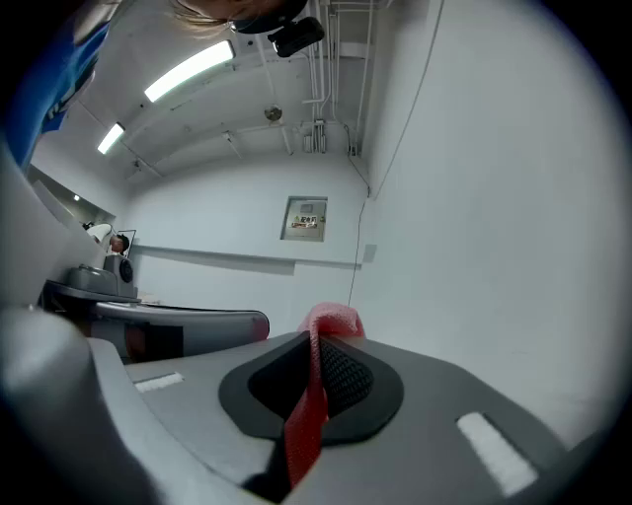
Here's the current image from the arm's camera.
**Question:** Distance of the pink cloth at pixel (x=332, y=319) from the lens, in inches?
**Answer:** ~4.1 in.

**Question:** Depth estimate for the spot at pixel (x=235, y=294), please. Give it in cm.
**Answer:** ~159.4 cm.

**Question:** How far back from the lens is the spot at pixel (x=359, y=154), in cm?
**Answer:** ~178.3 cm.

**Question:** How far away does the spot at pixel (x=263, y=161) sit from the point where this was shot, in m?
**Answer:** ~1.925 m.

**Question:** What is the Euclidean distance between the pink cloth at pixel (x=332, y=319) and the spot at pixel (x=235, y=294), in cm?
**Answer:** ~181.0 cm.

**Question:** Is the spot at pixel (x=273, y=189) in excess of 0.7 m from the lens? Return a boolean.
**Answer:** True

